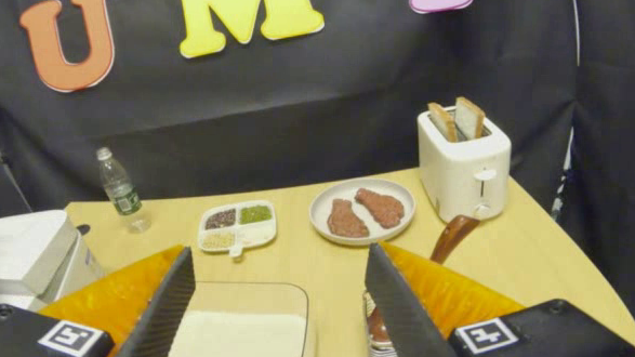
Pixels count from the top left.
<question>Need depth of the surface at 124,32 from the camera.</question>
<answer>702 millimeters</answer>
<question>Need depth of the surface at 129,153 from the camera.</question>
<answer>852 millimeters</answer>
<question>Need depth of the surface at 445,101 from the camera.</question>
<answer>870 millimeters</answer>
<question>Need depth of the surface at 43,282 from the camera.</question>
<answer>320 millimeters</answer>
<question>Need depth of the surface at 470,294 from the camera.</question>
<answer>105 millimeters</answer>
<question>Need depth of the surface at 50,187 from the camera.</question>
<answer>861 millimeters</answer>
